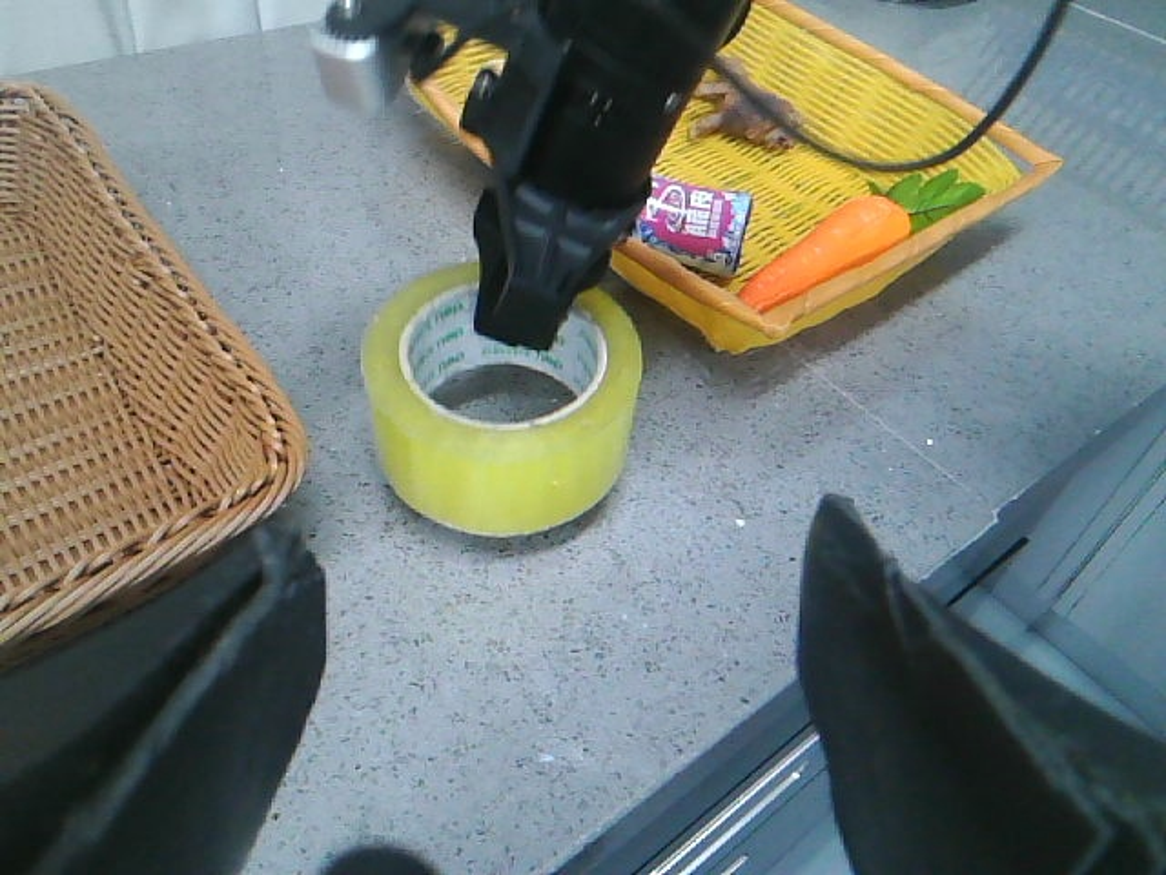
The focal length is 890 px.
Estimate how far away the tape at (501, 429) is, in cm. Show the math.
Actual size ≈ 11.1 cm
Edge pixels: (363, 377), (631, 430)
Size in pixels = sqrt((631 - 363)^2 + (430 - 377)^2) = 273 px
Depth = focal length * actual size / size in pixels = 890 * 11.1 / 273 = 36.2 cm
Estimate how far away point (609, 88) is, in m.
0.290
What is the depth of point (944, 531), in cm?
40.9
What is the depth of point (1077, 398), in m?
0.484
